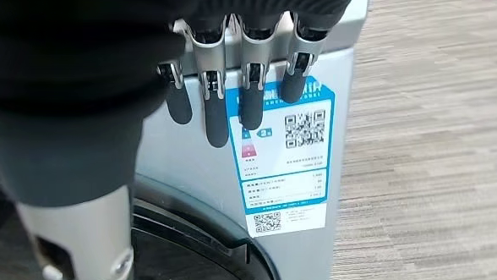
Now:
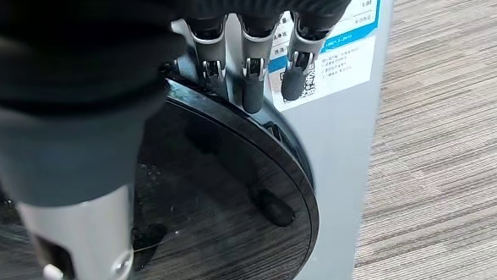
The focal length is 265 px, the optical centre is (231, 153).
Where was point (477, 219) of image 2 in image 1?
out of view
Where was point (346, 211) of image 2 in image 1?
out of view
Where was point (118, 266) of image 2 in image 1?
on the gripper
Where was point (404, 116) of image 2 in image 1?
[406, 203]
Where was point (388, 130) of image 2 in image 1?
[388, 215]
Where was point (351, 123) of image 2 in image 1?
[315, 244]
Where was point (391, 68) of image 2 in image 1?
[401, 152]
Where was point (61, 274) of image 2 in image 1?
on the gripper
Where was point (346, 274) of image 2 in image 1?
out of view
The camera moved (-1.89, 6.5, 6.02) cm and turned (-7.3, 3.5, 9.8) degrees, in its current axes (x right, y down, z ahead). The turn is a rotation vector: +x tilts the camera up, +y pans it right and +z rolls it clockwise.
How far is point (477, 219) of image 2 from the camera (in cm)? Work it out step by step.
Same point in image 1: out of view, so can't triangulate
Depth ≈ 52.6 cm
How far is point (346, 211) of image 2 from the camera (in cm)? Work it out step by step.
Same point in image 1: out of view, so can't triangulate
Depth ≈ 29.1 cm
